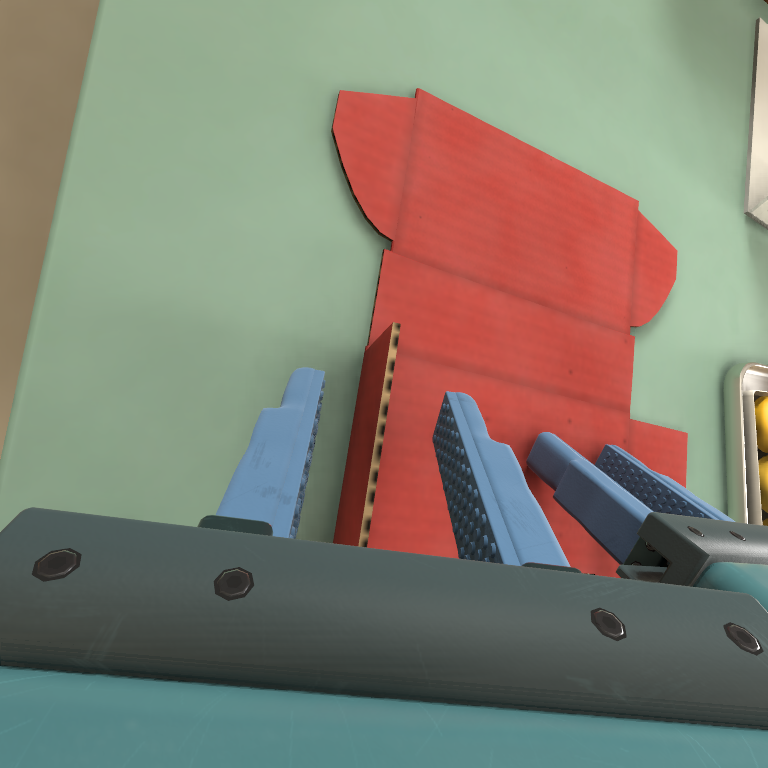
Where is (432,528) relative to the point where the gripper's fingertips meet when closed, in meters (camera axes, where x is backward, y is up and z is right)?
(-0.056, -0.061, 0.024)

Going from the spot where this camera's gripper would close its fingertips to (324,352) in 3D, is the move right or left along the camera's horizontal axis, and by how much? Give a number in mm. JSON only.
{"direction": "left", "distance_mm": 26}

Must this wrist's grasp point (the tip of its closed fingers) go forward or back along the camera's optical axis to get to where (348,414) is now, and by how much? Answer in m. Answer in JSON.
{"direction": "forward", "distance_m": 0.049}

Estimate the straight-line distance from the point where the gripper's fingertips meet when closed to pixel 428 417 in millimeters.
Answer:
66

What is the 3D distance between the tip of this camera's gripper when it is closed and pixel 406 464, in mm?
63

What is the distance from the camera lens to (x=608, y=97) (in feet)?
0.968

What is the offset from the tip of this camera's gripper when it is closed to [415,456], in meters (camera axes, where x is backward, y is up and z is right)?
(-0.056, -0.027, 0.016)

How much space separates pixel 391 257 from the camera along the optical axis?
21.4cm

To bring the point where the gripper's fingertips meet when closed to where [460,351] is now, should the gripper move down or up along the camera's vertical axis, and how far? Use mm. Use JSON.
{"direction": "up", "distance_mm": 24}

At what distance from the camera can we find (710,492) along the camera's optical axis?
295 millimetres

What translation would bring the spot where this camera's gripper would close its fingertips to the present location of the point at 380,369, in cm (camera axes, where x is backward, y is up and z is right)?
(-0.7, 1.3, 0.0)

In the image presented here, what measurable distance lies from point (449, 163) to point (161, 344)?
6.66 inches

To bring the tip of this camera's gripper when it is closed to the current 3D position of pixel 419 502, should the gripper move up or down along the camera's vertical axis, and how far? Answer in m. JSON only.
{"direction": "down", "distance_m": 0.048}

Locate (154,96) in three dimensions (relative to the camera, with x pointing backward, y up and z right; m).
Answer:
(-0.182, 0.118, -0.095)

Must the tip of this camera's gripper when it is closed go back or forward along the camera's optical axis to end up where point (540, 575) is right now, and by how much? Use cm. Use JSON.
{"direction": "back", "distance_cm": 8.6}

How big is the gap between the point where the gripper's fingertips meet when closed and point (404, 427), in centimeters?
5.8

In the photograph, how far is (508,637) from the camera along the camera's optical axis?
0.183 ft

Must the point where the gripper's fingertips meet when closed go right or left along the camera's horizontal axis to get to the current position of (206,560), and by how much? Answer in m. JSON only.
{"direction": "left", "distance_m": 0.022}

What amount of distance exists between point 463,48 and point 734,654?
29.5 centimetres

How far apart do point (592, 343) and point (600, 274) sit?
0.045m
